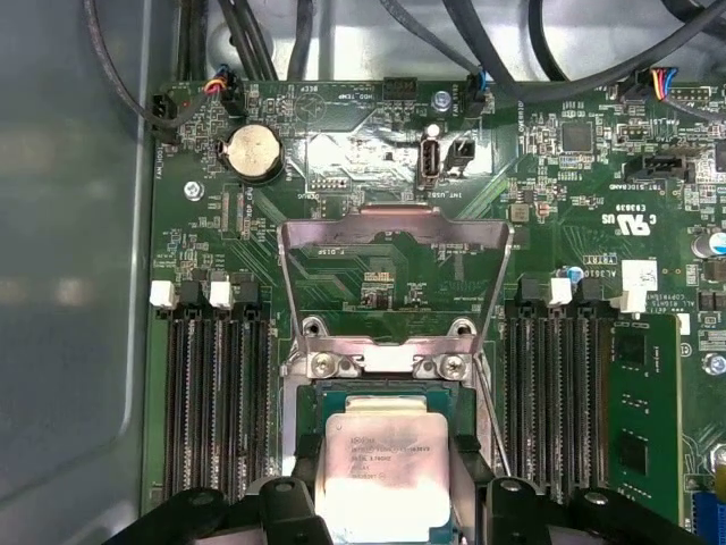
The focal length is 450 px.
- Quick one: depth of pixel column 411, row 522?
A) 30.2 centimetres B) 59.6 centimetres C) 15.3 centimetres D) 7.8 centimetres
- C)
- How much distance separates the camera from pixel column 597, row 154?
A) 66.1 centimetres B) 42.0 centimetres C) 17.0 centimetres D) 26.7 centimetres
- C)
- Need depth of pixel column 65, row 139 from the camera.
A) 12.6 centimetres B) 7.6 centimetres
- A)
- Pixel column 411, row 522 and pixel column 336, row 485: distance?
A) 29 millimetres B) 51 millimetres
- A)
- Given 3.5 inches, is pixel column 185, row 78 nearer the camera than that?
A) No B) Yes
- A)
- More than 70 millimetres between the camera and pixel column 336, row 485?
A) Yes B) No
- A)
